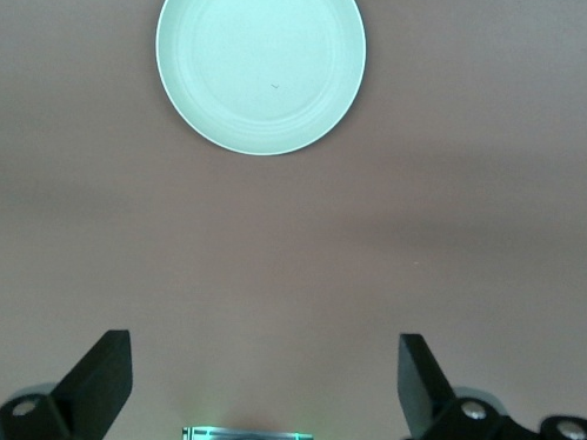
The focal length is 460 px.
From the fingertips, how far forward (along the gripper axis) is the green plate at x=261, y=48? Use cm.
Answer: 36.7 cm.
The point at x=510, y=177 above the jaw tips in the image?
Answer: Yes.
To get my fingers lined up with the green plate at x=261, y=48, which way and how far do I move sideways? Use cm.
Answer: 2.8 cm left.
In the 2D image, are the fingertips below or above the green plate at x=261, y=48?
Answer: Below.
